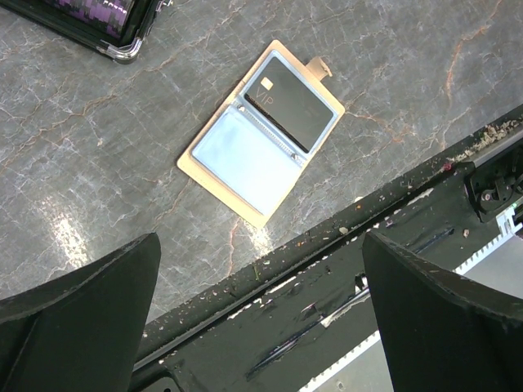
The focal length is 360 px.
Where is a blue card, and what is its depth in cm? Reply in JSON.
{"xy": [244, 159], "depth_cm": 33.4}
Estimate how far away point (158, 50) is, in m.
0.306
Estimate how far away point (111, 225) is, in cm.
30.0
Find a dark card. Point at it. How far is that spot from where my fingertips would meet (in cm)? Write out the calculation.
Where the fingertips would meet: pixel (260, 241), depth: about 14.9 cm
Dark card: pixel (290, 101), depth: about 34.6 cm
Ahead = object depth - fingertip depth = 34.6 - 14.9 = 19.7 cm
Right of the fingertips: about 2.6 cm
Down from the fingertips: about -11.2 cm
Straight-line distance = sqrt(ahead^2 + right^2 + down^2) = sqrt(19.7^2 + 2.6^2 + (-11.2)^2) = 22.8 cm
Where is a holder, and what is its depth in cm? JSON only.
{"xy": [188, 163], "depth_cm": 31.8}
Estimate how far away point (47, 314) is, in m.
0.072
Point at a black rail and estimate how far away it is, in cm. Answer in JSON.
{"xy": [340, 223], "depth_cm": 39.1}
